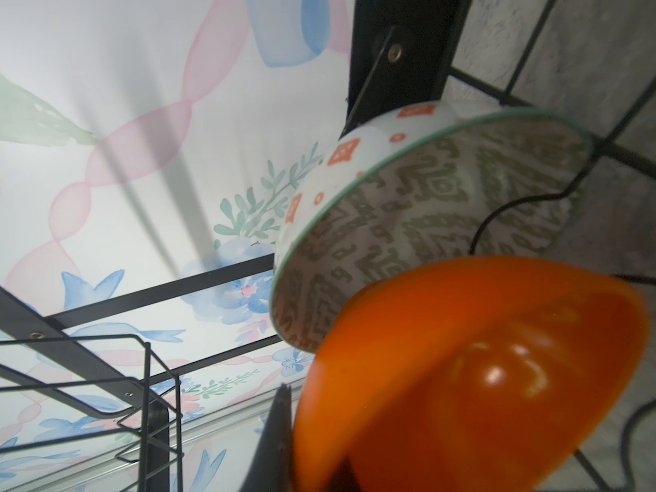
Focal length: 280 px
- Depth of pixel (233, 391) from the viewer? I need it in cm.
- Estimated at 55.1 cm.
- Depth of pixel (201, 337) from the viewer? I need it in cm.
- Estimated at 37.7 cm.
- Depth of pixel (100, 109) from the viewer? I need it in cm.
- Estimated at 16.0 cm.
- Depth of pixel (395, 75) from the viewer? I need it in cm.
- Estimated at 11.6 cm.
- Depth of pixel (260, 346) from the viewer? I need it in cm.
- Estimated at 22.8 cm.
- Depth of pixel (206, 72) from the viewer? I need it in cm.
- Estimated at 17.1 cm.
